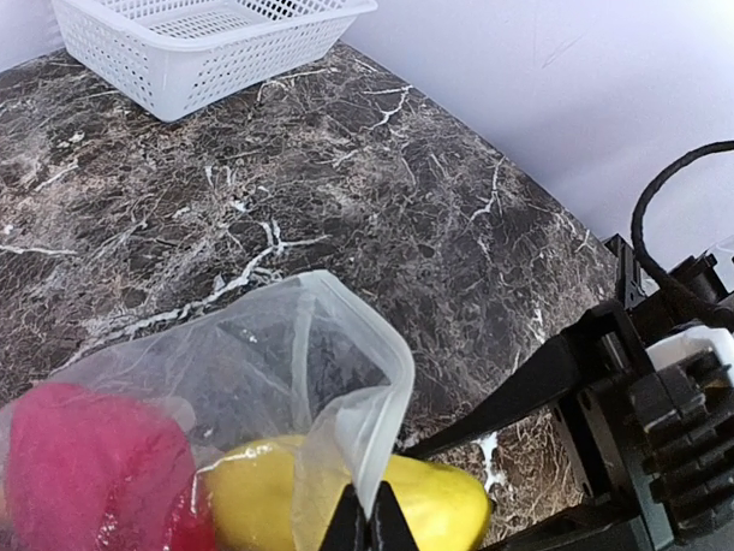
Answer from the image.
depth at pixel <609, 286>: 19 inches
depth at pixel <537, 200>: 21 inches
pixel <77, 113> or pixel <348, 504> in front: Pixel <348, 504>
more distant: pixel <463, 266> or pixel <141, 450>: Pixel <463, 266>
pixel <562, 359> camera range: 5 inches
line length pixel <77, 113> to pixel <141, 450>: 12 inches
